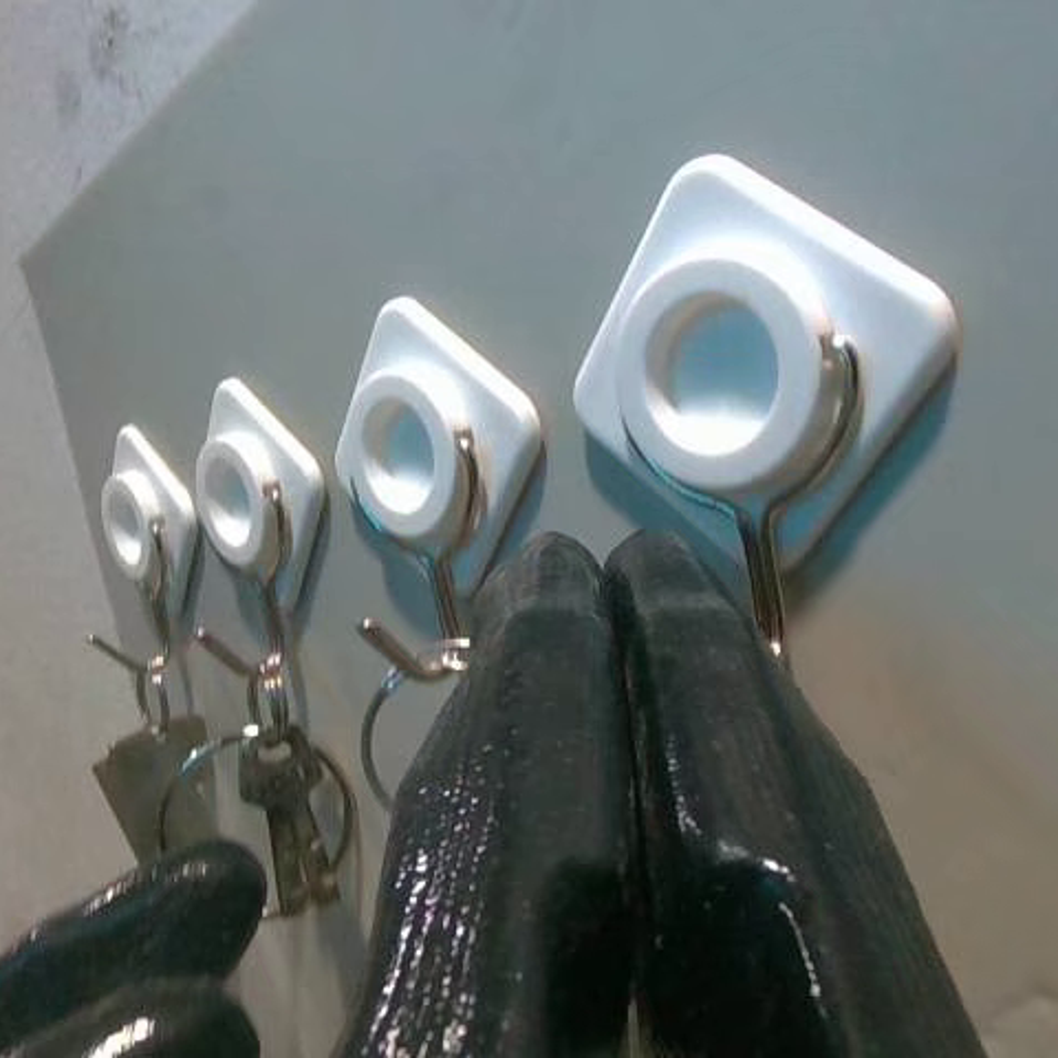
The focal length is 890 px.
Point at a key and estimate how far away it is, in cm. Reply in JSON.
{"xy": [278, 776], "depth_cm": 19.3}
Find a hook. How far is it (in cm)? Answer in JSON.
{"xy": [150, 673], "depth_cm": 25.3}
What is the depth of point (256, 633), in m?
0.214
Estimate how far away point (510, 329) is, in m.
0.140
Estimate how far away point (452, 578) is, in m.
0.158
